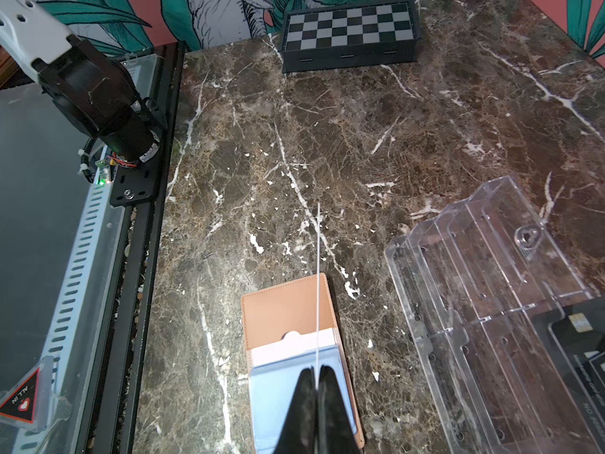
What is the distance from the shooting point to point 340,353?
0.262 meters

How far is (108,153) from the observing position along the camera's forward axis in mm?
453

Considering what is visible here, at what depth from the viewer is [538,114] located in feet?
1.188

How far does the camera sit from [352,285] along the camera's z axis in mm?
295

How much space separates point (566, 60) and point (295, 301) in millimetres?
560

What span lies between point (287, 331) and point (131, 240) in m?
0.265

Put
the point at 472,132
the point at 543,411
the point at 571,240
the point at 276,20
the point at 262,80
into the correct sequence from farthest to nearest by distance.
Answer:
the point at 276,20 → the point at 262,80 → the point at 472,132 → the point at 571,240 → the point at 543,411

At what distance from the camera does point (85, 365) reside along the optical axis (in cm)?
30.1

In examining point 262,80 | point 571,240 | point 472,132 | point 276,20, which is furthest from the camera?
point 276,20

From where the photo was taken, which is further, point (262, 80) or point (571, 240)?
point (262, 80)

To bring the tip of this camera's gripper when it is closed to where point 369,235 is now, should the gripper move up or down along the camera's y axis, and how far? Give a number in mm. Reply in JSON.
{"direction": "up", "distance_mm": 42}

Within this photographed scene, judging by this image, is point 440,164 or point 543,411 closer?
point 543,411

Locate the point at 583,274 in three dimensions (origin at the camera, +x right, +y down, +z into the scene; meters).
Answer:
(0.305, 0.048, 0.260)

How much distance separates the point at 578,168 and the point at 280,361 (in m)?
0.435

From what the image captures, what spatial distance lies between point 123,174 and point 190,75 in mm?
248

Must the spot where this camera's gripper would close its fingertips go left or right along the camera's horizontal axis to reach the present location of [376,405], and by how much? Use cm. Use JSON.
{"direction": "right", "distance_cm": 6.7}

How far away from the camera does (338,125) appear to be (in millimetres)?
414

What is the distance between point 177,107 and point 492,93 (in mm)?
548

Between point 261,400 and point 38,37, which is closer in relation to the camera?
point 261,400

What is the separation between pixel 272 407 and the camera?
245 millimetres

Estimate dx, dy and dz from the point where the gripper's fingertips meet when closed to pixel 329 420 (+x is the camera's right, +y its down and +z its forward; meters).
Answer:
(0.002, -0.005, -0.028)

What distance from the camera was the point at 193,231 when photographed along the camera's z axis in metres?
0.365

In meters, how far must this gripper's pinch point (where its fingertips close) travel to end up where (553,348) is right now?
0.200

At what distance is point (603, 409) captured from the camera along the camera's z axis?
5.99 inches

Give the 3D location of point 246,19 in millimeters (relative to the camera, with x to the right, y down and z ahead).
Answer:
(-123, -430, 584)

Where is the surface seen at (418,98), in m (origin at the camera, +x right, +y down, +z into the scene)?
(0.191, -0.196, 0.413)

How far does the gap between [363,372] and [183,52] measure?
0.685 meters
